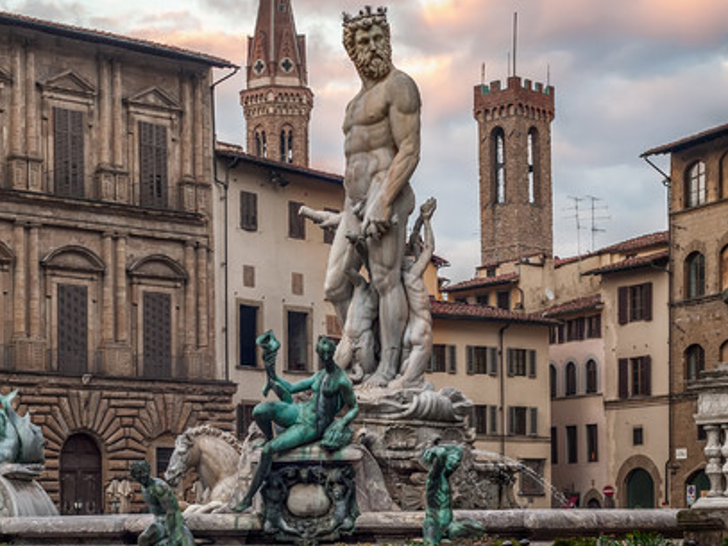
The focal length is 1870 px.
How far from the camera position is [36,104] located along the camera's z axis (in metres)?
57.5

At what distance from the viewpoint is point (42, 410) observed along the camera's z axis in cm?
5531

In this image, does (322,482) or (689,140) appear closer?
(322,482)

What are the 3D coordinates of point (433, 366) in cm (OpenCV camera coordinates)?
(266, 355, 7131)

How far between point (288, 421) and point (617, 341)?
56.5 metres

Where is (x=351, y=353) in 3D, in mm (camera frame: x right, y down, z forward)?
(-145, 928, 21543)

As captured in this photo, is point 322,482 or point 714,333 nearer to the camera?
point 322,482

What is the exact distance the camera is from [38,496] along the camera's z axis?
23.3m

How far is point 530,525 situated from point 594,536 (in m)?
0.95

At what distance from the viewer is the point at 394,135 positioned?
21.6 metres

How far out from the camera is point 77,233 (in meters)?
57.9

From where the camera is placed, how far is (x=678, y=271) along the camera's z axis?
230 feet

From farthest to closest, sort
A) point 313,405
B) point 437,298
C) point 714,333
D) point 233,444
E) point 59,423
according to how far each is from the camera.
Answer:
point 437,298 > point 714,333 > point 59,423 > point 233,444 > point 313,405

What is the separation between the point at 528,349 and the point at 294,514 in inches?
2238

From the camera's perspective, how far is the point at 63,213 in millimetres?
57394

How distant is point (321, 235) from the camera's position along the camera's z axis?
66.5 metres

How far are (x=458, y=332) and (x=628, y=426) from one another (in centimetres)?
757

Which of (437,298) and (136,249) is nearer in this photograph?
(136,249)

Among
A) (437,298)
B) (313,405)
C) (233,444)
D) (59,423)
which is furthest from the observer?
(437,298)

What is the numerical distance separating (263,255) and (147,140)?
6017mm

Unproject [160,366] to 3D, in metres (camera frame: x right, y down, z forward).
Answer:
(-6.47, 2.95, 59.08)

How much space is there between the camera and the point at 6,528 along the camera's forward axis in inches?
751

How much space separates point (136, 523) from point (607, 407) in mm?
57627
